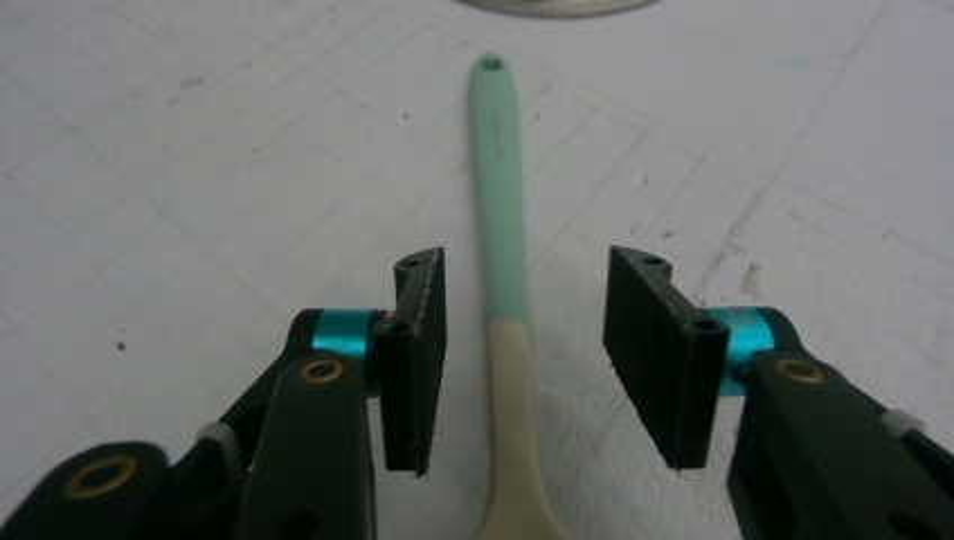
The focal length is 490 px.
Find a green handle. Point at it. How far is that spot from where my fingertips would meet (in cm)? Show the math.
Where the fingertips would meet: pixel (515, 297), depth: about 11.2 cm
Green handle: pixel (496, 118), depth: about 16.2 cm
Ahead = object depth - fingertip depth = 16.2 - 11.2 = 5.0 cm
Right of the fingertips: about -0.2 cm
Down from the fingertips: about -5.7 cm
Distance = sqrt(ahead^2 + right^2 + down^2) = sqrt(5.0^2 + (-0.2)^2 + (-5.7)^2) = 7.6 cm
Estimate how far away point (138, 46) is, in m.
0.189
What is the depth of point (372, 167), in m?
0.155
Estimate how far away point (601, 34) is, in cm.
18.4
